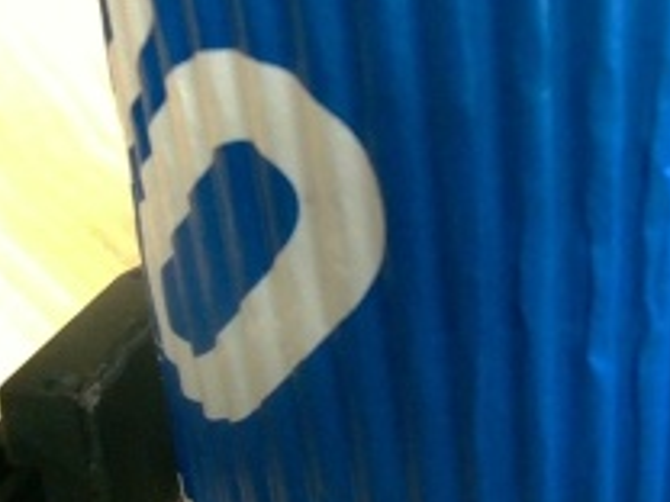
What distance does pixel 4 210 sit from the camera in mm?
232

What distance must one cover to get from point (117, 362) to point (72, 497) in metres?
0.013

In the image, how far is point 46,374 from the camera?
0.071m

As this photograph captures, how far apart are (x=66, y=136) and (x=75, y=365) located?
219 millimetres

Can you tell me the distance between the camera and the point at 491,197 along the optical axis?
45 millimetres

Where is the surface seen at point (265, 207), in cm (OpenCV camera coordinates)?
(-0.5, -0.3, 5.1)

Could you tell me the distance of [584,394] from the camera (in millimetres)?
49

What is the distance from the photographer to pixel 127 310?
0.270 ft

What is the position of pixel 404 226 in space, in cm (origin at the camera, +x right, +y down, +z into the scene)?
(0.5, -0.2, 4.8)

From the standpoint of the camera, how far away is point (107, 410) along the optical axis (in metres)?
0.070

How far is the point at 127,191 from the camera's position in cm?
27.1

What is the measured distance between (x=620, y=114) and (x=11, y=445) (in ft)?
0.205

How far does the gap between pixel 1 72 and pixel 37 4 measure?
59mm

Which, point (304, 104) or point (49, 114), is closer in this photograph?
point (304, 104)

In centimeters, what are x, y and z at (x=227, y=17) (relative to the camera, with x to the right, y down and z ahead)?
(-0.7, -1.6, 4.8)

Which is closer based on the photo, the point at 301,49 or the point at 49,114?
the point at 301,49

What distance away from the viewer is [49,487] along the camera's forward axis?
2.78 inches

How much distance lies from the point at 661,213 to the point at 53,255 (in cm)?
21.6

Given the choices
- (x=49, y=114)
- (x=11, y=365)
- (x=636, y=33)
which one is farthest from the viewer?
(x=49, y=114)

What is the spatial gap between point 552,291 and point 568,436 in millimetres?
12

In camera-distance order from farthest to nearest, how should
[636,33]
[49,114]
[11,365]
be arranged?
[49,114] → [11,365] → [636,33]

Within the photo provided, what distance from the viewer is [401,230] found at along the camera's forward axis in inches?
1.88
